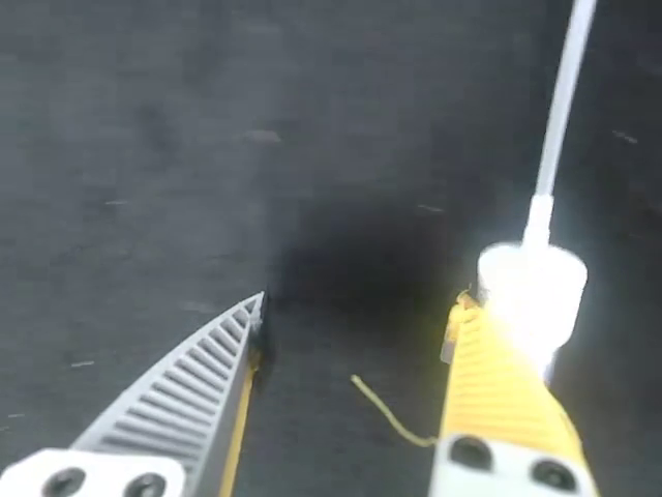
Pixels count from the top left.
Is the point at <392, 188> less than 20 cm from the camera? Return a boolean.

True

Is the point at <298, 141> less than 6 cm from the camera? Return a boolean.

False

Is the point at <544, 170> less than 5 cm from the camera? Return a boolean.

False

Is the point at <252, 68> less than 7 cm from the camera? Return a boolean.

False

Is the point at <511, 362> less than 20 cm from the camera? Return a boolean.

True

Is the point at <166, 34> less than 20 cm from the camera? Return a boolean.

True

